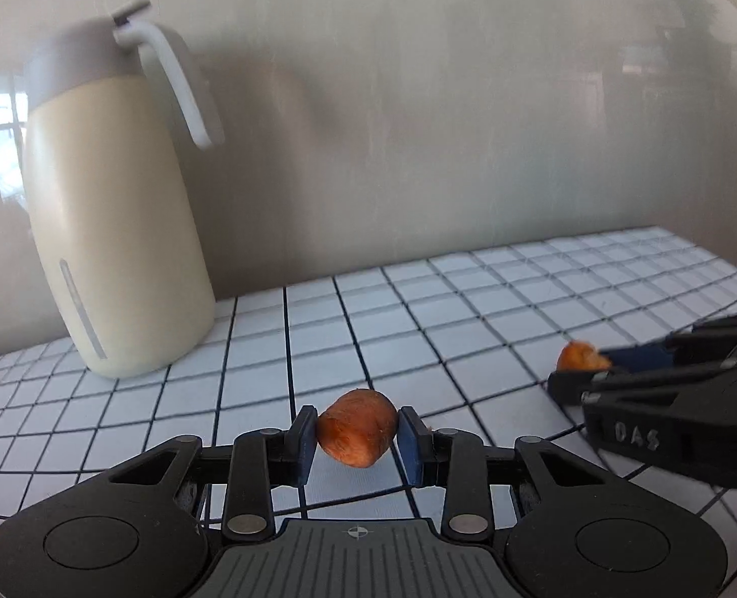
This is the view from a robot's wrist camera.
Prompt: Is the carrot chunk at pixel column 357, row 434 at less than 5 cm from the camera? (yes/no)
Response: No.

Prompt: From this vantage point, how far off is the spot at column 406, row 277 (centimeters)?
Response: Somewhere near 34.6 cm.

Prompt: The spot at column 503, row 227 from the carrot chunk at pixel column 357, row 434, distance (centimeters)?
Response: I'd say 35.5 cm.

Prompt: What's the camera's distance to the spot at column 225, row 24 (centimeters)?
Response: Its depth is about 27.0 cm.

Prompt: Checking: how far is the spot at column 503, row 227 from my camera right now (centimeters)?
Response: It's about 41.6 cm away.

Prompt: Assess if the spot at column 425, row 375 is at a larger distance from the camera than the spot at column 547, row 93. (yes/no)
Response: No.

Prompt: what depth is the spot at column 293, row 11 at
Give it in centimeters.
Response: About 27.8 cm from the camera.

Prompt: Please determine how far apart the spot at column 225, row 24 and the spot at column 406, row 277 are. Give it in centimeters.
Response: 30.5 cm or so.

